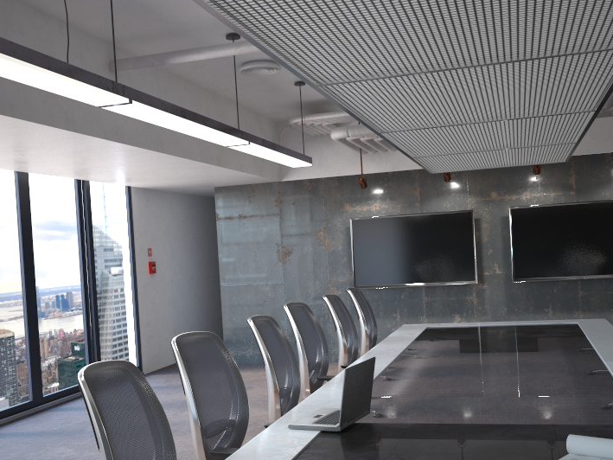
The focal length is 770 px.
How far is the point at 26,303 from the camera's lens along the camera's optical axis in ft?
26.5

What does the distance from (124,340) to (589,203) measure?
6.13m

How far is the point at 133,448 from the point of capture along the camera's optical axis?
9.35 ft

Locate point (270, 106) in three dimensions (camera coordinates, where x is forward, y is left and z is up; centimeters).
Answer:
(951, 45, 151)

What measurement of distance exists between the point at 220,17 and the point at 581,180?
8156 mm

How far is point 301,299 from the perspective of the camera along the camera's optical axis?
10.6 m

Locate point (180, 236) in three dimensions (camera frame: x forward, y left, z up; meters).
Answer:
(11.78, 1.95, -0.10)

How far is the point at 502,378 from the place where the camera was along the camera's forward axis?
447 centimetres

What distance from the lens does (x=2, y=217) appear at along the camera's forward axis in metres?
7.83

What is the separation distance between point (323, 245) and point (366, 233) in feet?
2.12

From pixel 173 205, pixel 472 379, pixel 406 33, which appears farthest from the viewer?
pixel 173 205

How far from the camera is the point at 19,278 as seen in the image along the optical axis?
8.03 m

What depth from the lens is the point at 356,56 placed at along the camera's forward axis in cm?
308

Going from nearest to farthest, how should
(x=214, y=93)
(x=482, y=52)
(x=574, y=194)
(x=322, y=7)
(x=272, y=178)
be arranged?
(x=322, y=7), (x=482, y=52), (x=214, y=93), (x=574, y=194), (x=272, y=178)

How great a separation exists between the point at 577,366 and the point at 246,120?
227 inches

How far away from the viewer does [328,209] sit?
10523mm

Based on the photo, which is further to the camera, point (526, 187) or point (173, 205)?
point (173, 205)

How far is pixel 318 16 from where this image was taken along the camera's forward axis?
2.53 m

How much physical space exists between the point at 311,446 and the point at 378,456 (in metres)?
0.32

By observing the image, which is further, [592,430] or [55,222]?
[55,222]

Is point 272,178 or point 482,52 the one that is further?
point 272,178

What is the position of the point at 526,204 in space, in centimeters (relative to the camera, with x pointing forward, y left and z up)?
(984, -279, 32)

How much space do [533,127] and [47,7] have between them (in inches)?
137
